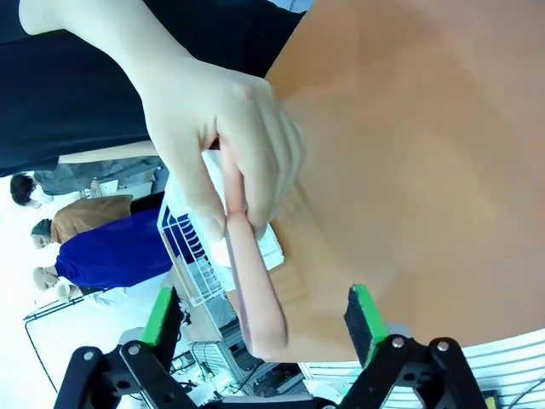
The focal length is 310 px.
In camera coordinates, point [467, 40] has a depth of 10.8 in.
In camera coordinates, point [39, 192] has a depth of 73.5 in.
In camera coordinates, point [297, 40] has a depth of 19.1 in.
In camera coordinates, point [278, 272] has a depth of 30.0 in.
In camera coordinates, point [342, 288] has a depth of 23.1 in.
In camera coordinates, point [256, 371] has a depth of 70.4 in.
